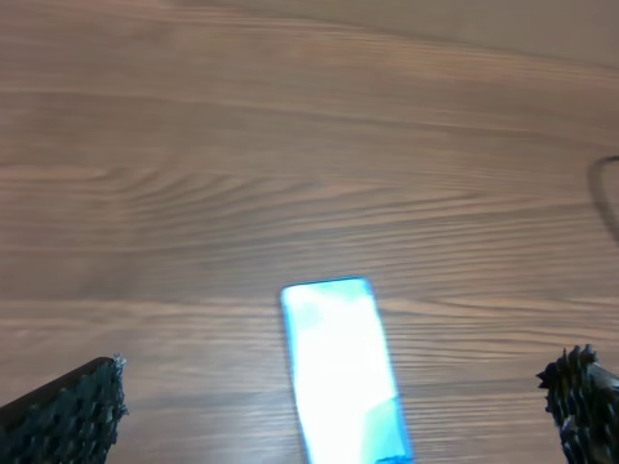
Query: Please report the distance between the lens and the surface at (107, 34). I need it in m. Digits only.
Result: 0.454
Query: Please report the distance between the lens and the surface at (610, 325). I need it in m. Digits only.
Result: 0.403
Query: Please report the distance between the lens and the surface at (459, 339). I need it in m. Digits only.
Result: 0.363
Query: Please report the distance between the lens and the surface at (161, 244). I need it in m. Digits only.
Result: 0.352
Query: Please report the distance between the lens and the surface at (494, 87). I need it in m. Digits only.
Result: 0.547
